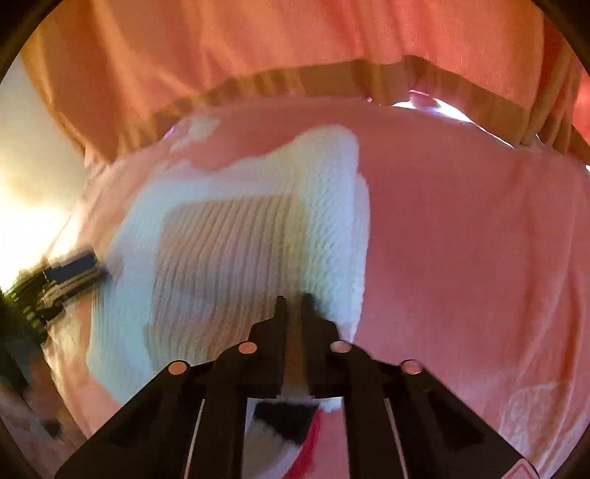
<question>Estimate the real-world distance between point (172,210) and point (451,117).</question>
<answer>409 millimeters.</answer>
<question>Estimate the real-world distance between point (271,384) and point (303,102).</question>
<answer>395 millimeters.</answer>
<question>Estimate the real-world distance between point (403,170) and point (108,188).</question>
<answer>570 millimeters.</answer>
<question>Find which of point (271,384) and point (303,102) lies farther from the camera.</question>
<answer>Point (303,102).</answer>
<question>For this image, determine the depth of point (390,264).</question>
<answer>173 millimeters.</answer>
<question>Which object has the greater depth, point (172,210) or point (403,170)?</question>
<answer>Point (403,170).</answer>
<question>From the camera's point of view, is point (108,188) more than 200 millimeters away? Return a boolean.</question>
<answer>True</answer>
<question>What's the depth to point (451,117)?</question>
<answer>257 millimeters.</answer>
